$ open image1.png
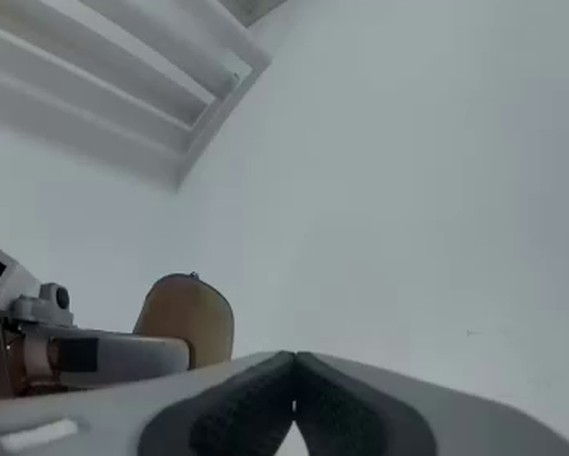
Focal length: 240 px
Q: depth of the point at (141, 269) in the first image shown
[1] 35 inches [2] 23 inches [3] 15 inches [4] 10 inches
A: 1
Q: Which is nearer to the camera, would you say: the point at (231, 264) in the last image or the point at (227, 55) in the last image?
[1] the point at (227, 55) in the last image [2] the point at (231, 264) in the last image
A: 2
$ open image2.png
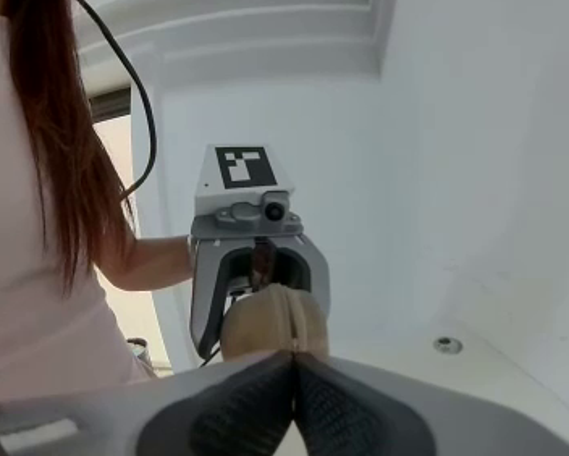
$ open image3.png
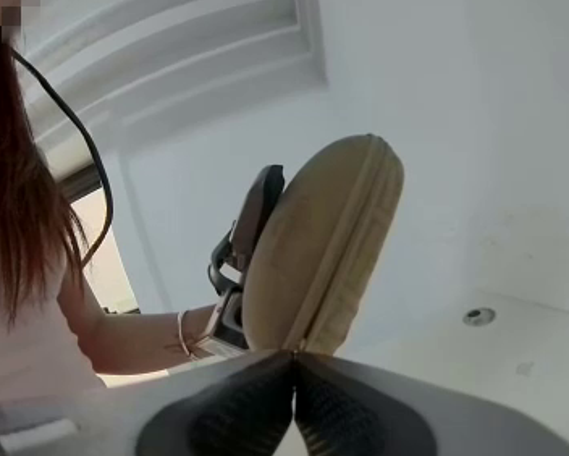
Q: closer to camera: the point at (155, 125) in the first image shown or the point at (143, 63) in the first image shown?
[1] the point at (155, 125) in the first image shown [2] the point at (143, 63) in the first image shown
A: 2
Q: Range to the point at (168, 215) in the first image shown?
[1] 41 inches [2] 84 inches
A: 1
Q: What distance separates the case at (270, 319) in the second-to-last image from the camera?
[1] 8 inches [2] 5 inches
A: 2
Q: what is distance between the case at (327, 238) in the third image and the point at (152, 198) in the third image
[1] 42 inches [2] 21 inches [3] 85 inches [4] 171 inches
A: 1
